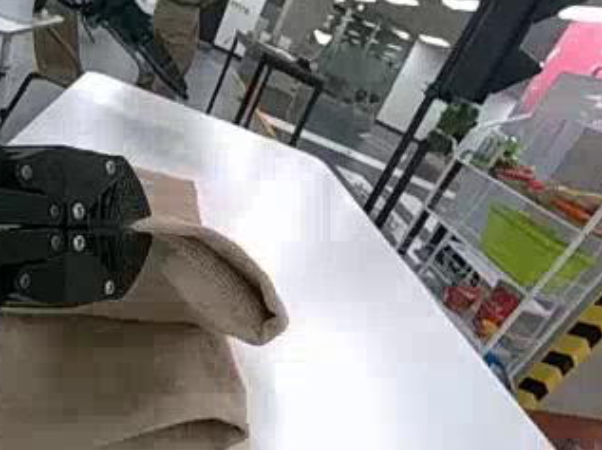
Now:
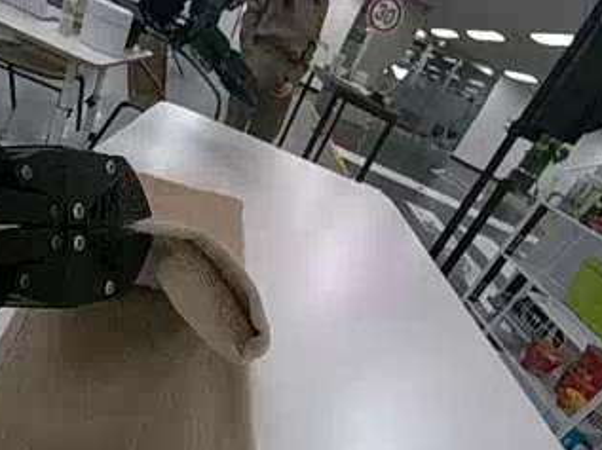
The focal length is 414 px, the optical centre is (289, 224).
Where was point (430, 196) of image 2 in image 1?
[358, 160]
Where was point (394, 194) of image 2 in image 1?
[328, 161]
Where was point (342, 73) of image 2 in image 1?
[266, 38]
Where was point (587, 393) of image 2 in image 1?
[498, 322]
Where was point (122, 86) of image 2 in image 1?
[29, 55]
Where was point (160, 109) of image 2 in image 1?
[86, 82]
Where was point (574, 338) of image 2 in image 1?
[487, 277]
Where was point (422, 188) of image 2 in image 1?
[350, 152]
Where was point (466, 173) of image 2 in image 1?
[389, 136]
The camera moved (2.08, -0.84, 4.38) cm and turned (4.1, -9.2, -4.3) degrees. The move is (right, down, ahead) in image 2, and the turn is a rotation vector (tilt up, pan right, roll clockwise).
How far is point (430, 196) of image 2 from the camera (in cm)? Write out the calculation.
Match in image 1: (358, 160)
Lens distortion: small
With the camera's turn undone = (358, 160) rotated by (-4.1, 9.2, 4.3) degrees = (432, 196)
Parallax in x = 432 − 430 = 2 px, too small to triangulate
Depth by eye ≈ 585.9 cm
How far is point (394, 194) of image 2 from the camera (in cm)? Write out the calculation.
Match in image 1: (328, 161)
Lens distortion: small
With the camera's turn undone = (328, 161) rotated by (-4.1, 9.2, 4.3) degrees = (400, 195)
Parallax in x = 400 − 394 = 6 px, too small to triangulate
Depth by eye ≈ 502.1 cm
